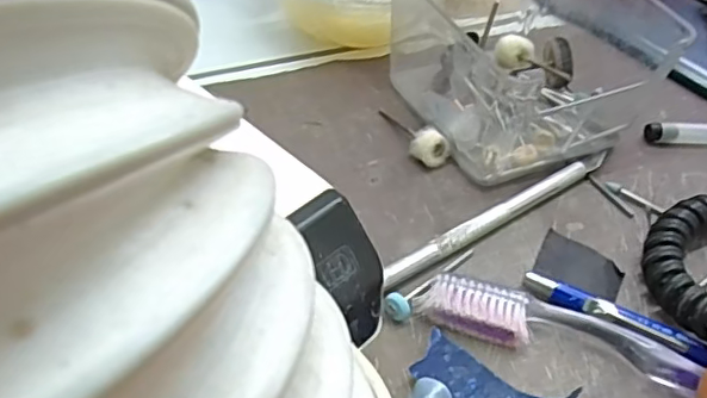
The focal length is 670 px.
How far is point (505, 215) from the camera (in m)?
0.270
